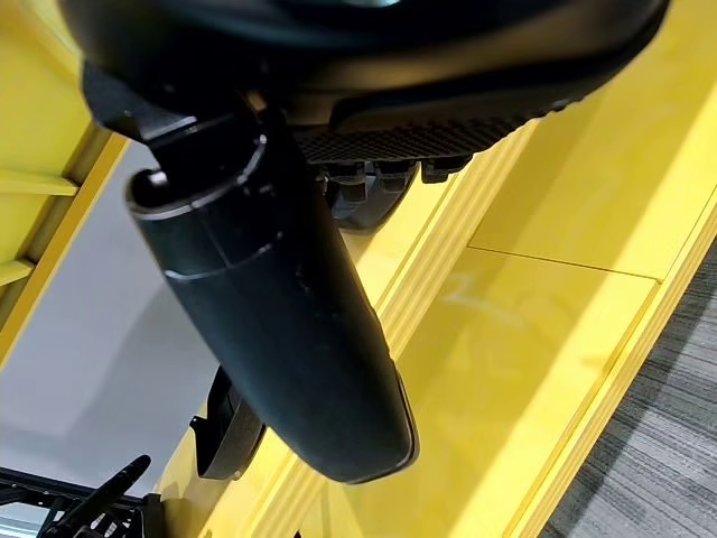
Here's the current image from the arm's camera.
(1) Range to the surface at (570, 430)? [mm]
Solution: 371 mm
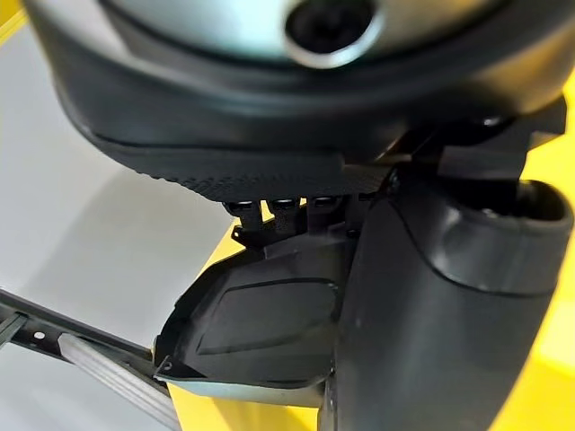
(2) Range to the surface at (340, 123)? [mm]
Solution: 54 mm
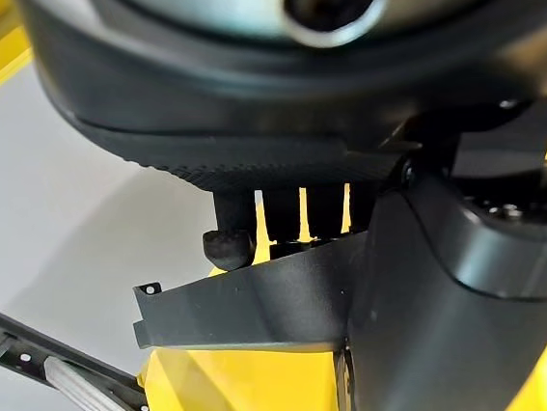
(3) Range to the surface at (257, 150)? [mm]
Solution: 63 mm
